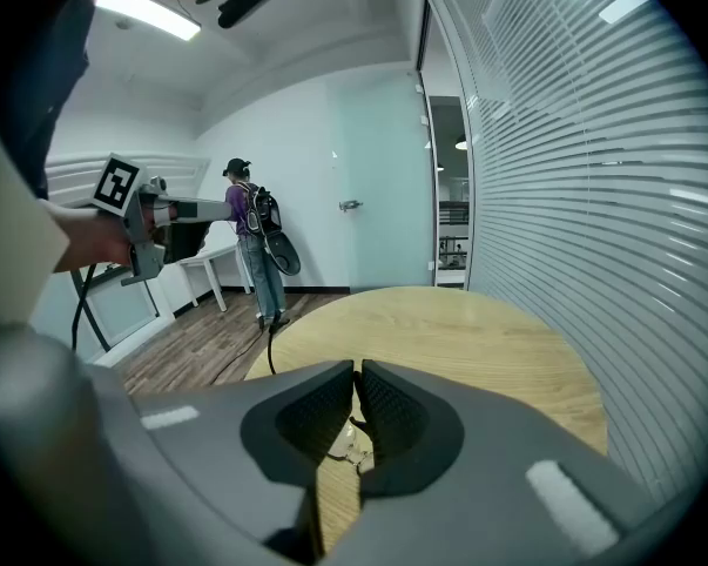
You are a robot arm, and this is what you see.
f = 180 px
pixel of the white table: 209,264
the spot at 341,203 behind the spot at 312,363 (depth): 1.3 meters
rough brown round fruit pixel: no rough brown round fruit visible
